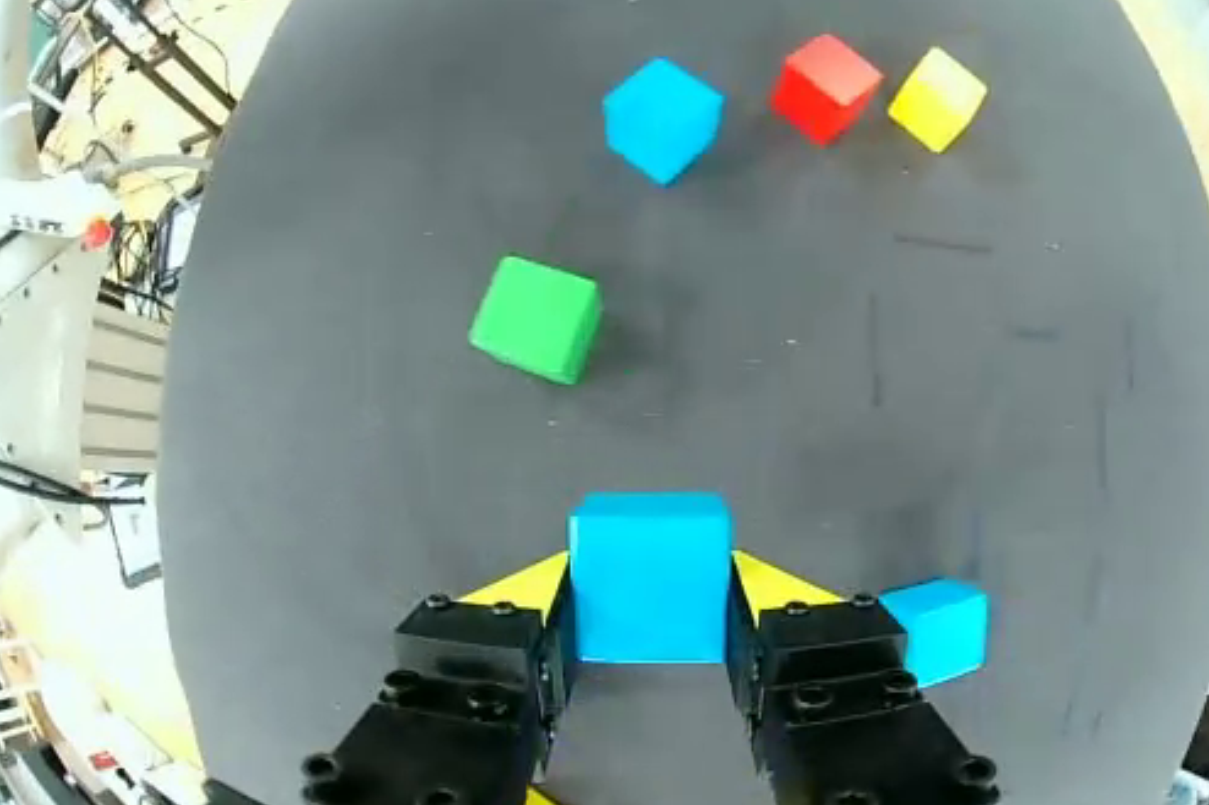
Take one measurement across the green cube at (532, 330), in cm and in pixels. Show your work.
Actual size ~ 3.1 cm
Endpoints: (519, 369), (554, 270)
Apparent size = sqrt((554 - 519)**2 + (369 - 270)**2) = 105 px
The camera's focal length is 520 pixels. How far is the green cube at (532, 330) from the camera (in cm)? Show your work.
Depth = focal length * actual size / apparent size = 520 * 3.1 / 105 = 15.4 cm
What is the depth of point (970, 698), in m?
0.16
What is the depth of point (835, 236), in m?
0.18
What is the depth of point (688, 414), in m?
0.17
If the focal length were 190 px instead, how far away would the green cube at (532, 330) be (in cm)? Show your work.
Depth = focal length * actual size / apparent size = 190 * 3.1 / 105 = 5.6 cm
